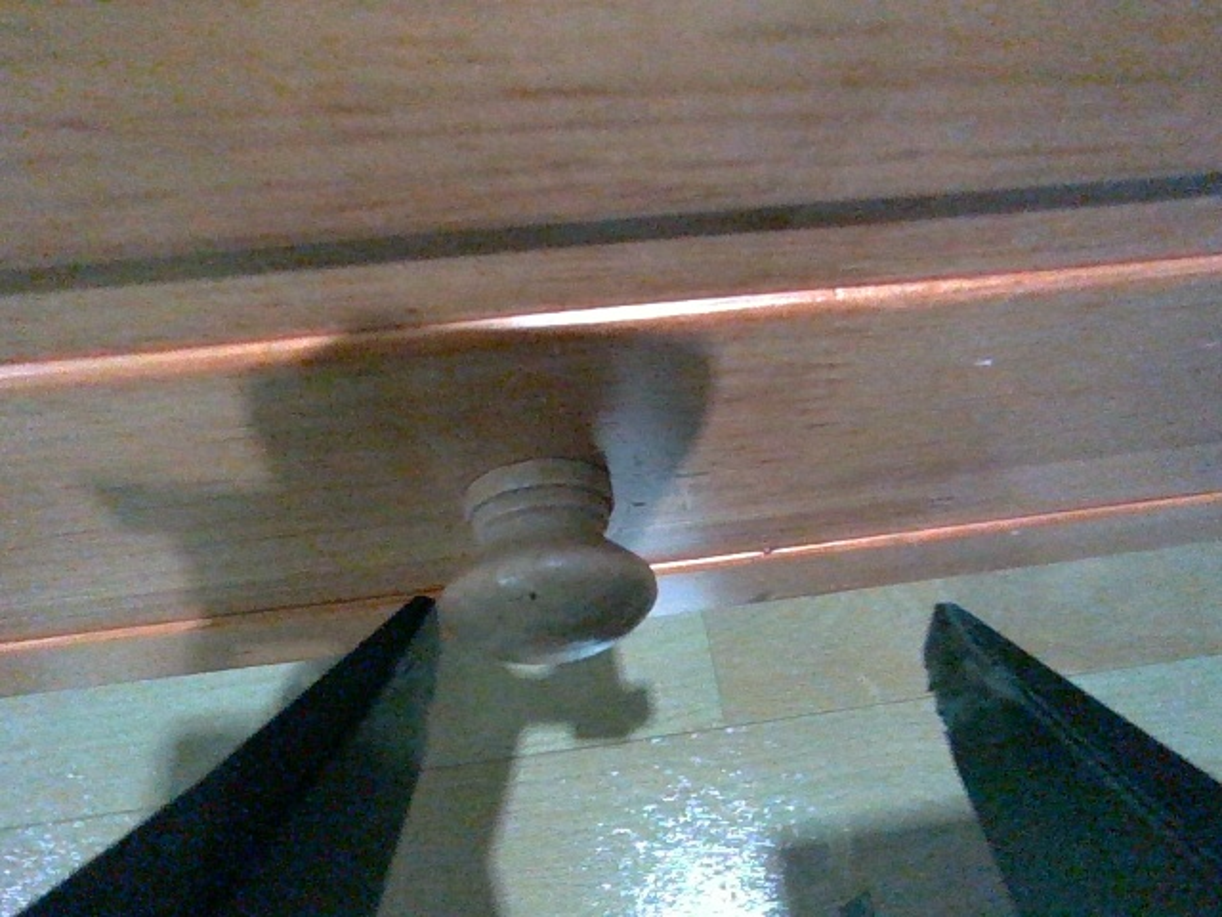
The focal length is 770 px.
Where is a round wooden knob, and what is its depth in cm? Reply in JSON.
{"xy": [550, 574], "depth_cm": 7.9}
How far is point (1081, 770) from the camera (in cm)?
7.4
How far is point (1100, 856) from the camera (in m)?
0.072
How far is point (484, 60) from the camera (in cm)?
4.7
